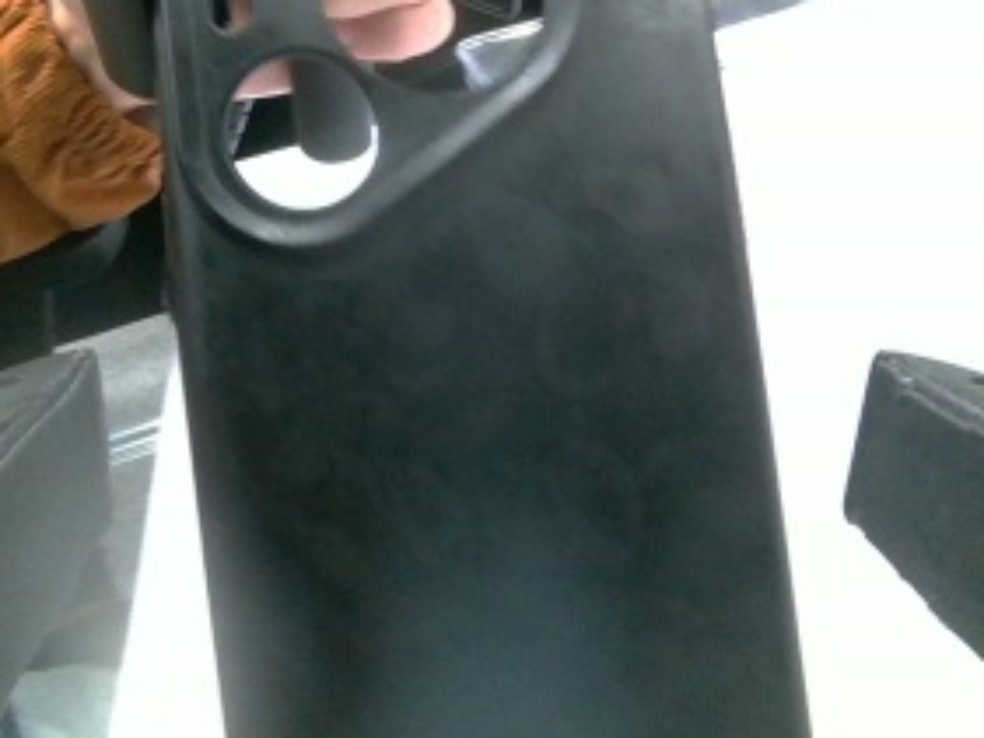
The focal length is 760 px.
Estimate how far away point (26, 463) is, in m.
0.086
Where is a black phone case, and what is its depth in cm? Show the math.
Location: (484, 477)
Edge pixels: (185, 356), (752, 294)
Size in pixels = √((752 − 185)² + (356 − 294)²) = 570 px
Physical size ≈ 5.8 cm
Distance = focal length × physical size / size in pixels = 760 × 5.8 / 570 = 7.7 cm
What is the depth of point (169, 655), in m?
0.200
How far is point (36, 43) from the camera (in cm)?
26.0
